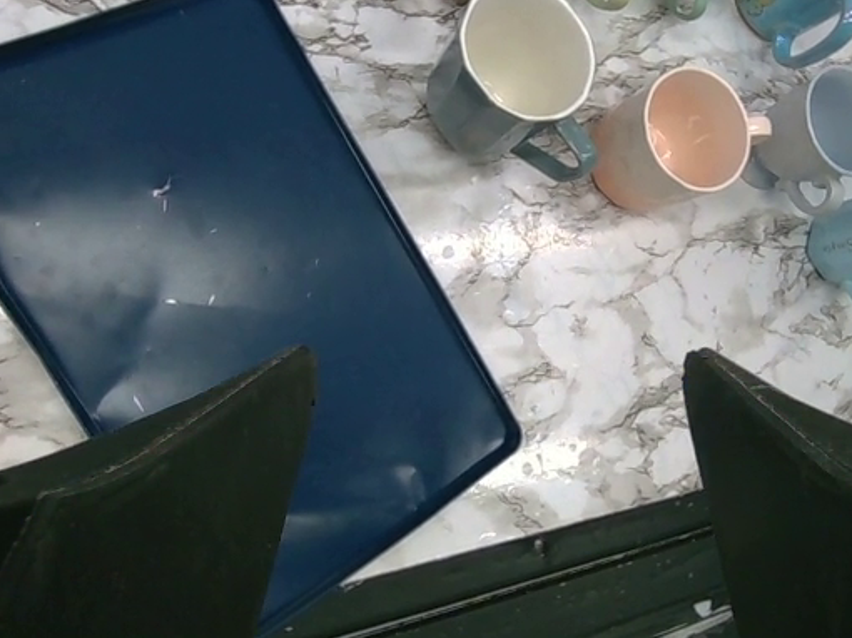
Edge to edge, the pink mug near (675, 141) spans 5 inches.
The blue-grey mug near (512, 77) sits 16 inches from the camera.
Of the tray near (192, 222) and the pink mug near (675, 141), the one with the larger depth is the pink mug.
